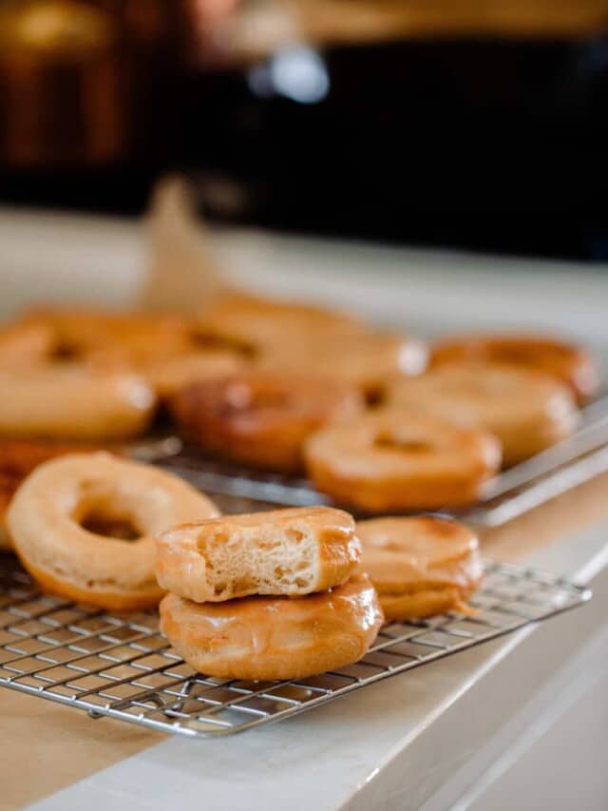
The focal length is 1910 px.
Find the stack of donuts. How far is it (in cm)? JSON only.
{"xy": [267, 594], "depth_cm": 74.9}
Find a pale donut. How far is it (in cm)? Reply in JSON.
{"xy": [275, 632], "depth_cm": 73.6}
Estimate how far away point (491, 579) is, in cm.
89.8
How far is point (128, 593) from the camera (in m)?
0.825
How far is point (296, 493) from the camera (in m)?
1.025
